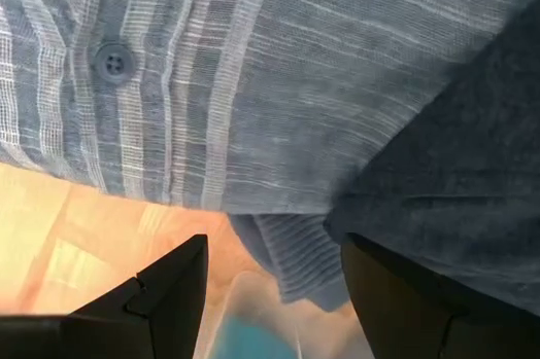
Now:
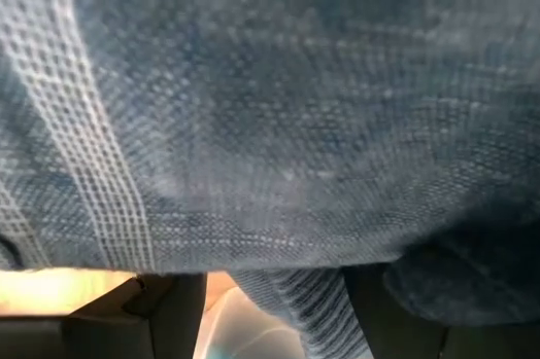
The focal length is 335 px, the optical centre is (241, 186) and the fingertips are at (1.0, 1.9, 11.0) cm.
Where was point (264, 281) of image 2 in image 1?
[257, 233]
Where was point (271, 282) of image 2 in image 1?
[261, 233]
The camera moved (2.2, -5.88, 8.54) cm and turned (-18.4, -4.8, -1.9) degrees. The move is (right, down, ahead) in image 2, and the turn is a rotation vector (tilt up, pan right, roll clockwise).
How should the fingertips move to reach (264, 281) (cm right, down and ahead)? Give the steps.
In image 1: (257, 233)
Lens distortion: small
Corrected for the turn = (257, 233) rotated by (18.4, 4.8, 1.9) degrees = (286, 125)
Shift in y = 125 - 281 = -156 px
Pixels from centre = 125 - 186 = -61 px
Depth = (focal length * move down - pixels from centre * move ahead) / shift = (335 * (-5.88) - (-61) * 8.54) / (-156) = (-1969.8 - (-520.94)) / (-156) = -1448.86 / (-156) = 9.3 cm
Right of the camera = (x - centre x) * depth / focal length = (264 - 241) * 9.3 / 335 = 0.6 cm
Down from the camera = (y - centre y) * depth / focal length = (281 - 186) * 9.3 / 335 = 2.6 cm
Offset = (right, down, depth) - fingertips = (0.6, 2.6, 9.3) - (1.0, 1.9, 11.0) = (-0.4, 0.7, -1.7) cm
Is that point where the fingertips would close? yes
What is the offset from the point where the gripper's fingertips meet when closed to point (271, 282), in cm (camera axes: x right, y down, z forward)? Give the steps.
In image 1: (261, 233)
Lens distortion: small
Corrected for the turn = (261, 233) rotated by (18.4, 4.8, 1.9) degrees = (290, 125)
Shift in y = 125 - 282 = -157 px
Pixels from centre = 125 - 186 = -61 px
Depth = (focal length * move down - pixels from centre * move ahead) / shift = (335 * (-5.88) - (-61) * 8.54) / (-157) = (-1969.8 - (-520.94)) / (-157) = -1448.86 / (-157) = 9.2 cm
Right of the camera = (x - centre x) * depth / focal length = (271 - 241) * 9.2 / 335 = 0.8 cm
Down from the camera = (y - centre y) * depth / focal length = (282 - 186) * 9.2 / 335 = 2.6 cm
Offset = (right, down, depth) - fingertips = (0.8, 2.6, 9.2) - (1.0, 1.9, 11.0) = (-0.2, 0.7, -1.8) cm
Is that point where the fingertips would close? yes
